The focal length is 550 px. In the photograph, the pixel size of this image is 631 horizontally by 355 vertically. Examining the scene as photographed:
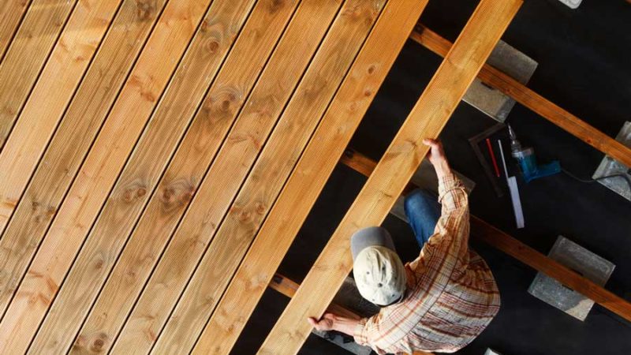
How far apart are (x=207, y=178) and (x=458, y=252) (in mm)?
1425

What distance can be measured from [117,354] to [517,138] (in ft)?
9.67

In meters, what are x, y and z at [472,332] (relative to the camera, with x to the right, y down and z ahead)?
(0.86, 0.85, 2.99)

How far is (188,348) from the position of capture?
126 inches

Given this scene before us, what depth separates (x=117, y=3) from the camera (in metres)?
3.00

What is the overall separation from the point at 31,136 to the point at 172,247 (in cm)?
99

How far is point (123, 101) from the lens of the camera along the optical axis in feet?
9.94

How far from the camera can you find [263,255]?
3.11 m

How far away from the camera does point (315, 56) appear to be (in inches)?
119

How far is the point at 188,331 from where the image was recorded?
10.4ft

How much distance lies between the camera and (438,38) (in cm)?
301

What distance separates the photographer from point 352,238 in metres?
2.97

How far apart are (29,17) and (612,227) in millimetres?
4008

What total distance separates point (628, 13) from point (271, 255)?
116 inches

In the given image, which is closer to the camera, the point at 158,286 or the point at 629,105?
the point at 158,286

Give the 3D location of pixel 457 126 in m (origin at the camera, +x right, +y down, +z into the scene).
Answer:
(0.98, -0.35, 3.79)

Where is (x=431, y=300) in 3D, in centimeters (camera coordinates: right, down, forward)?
(58, 62, 274)

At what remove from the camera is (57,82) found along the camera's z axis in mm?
3014

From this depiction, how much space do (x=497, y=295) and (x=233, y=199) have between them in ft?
5.12

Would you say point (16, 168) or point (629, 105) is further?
point (629, 105)

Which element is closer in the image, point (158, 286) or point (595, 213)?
point (158, 286)
